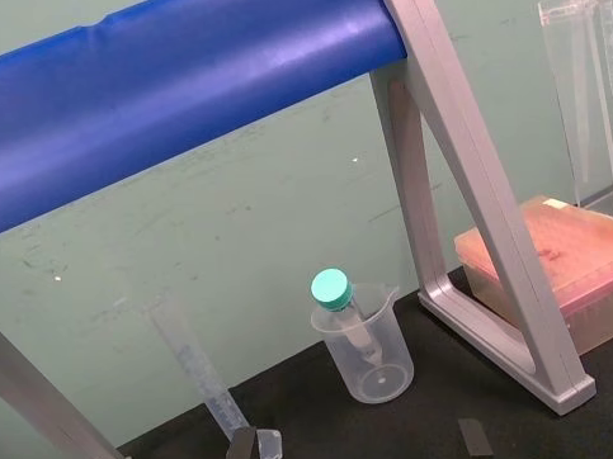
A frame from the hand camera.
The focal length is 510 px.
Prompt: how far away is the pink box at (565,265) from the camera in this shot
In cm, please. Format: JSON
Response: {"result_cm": 28.3}

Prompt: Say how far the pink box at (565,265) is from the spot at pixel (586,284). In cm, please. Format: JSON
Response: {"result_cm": 2.0}

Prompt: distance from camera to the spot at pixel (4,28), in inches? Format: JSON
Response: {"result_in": 22.2}

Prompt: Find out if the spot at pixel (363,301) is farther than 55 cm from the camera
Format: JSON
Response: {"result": false}

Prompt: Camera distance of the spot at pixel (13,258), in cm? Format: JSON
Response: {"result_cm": 63.6}

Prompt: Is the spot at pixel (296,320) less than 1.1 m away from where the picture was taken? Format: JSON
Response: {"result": true}

